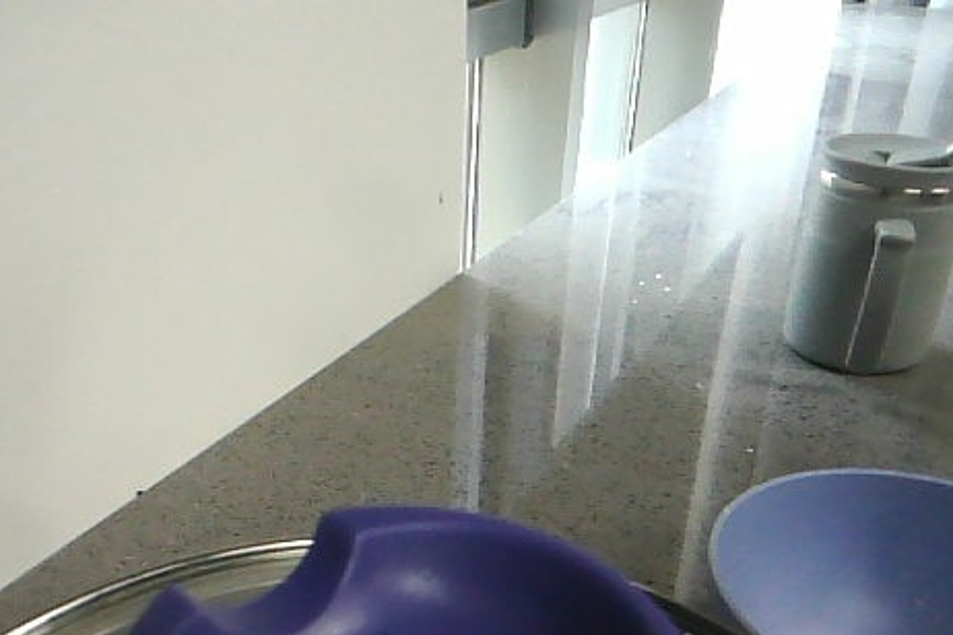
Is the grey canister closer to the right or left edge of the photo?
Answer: Right.
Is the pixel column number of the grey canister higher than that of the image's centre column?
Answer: Yes.
